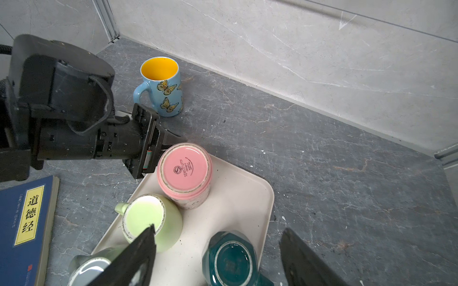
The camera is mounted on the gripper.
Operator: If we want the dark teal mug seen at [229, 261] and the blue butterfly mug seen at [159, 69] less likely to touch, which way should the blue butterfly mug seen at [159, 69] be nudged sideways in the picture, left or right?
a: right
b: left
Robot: b
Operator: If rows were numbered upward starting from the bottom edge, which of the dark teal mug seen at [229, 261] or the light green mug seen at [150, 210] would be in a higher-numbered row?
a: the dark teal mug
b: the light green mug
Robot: b
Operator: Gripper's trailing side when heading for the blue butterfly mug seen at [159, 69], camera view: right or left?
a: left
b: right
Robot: b
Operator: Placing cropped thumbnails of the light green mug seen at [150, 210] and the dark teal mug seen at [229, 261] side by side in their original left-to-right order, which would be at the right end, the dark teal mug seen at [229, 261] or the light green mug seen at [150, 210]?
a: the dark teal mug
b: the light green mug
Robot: a
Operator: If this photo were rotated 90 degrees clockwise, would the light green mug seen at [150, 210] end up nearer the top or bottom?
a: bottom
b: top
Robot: b
